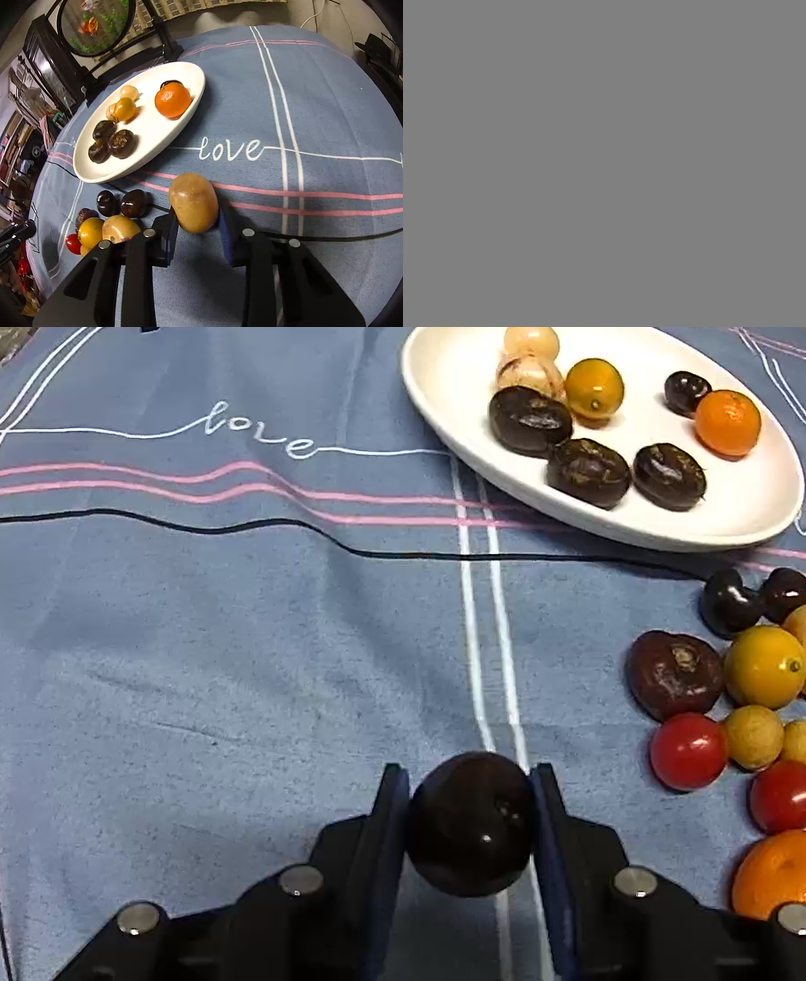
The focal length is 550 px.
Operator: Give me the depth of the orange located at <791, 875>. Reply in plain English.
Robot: 14.2 centimeters.
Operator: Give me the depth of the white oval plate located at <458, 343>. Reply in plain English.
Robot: 31.3 centimeters.
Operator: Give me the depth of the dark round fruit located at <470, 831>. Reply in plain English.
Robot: 10.4 centimeters.
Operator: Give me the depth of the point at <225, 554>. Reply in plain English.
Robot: 23.0 centimeters.
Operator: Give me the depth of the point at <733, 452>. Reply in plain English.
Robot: 28.7 centimeters.
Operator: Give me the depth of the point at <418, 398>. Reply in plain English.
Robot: 25.0 centimeters.
